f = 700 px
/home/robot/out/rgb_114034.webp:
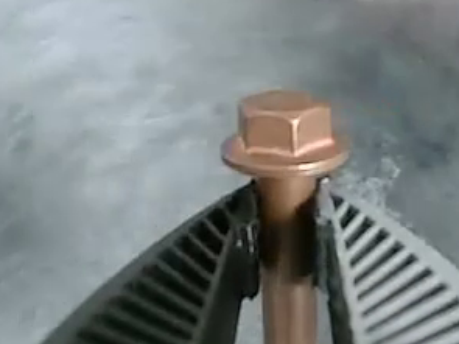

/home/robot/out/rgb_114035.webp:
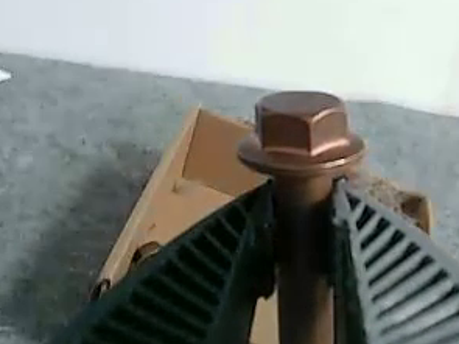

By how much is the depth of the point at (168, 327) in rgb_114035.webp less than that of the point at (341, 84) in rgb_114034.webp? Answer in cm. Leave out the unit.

14.7

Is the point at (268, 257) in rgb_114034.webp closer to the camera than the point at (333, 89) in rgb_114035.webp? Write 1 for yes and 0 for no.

1

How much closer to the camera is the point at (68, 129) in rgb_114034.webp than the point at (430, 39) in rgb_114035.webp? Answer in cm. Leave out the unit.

33.7

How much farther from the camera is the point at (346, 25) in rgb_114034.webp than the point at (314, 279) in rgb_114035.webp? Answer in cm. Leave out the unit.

12.1

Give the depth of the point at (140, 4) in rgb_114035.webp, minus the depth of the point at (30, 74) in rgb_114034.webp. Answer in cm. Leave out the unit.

23.7

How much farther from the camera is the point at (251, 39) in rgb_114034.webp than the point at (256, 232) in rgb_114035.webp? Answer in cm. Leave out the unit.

13.3

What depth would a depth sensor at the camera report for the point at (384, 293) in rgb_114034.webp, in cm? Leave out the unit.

9.9

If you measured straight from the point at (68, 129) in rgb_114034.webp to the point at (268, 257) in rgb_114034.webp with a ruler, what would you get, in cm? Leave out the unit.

14.7

